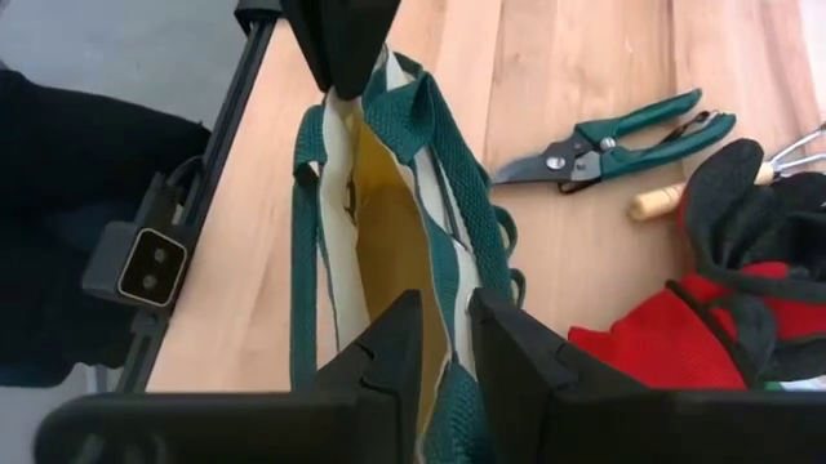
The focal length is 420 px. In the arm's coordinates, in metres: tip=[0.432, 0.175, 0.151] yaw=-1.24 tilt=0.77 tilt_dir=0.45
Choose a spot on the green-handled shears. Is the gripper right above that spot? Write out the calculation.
Green-handled shears: at (652, 116)
Going straight down, the gripper lands at: (451, 319)
Offset right in the picture ≈ 0.145 m
Offset up in the picture ≈ 0.168 m
Picture right, in the arm's axes = (cos(yaw), sin(yaw)) = (cos(-1.24), sin(-1.24)) = (0.325, -0.946)
Picture up, in the arm's axes = (-sin(yaw), cos(yaw)) = (0.946, 0.325)
Move = offset right × picture right + offset up × picture up = 0.145 × (0.325, -0.946) + 0.168 × (0.946, 0.325) = (0.206, -0.083) m
New position = tip + move = (0.432, 0.175) + (0.206, -0.083) = (0.638, 0.092) m
Distance to move = √(0.206² + (-0.083)²) = 0.222 m
Lined up (within 0.02 m)? 0.222 ≥ 0.02, so no
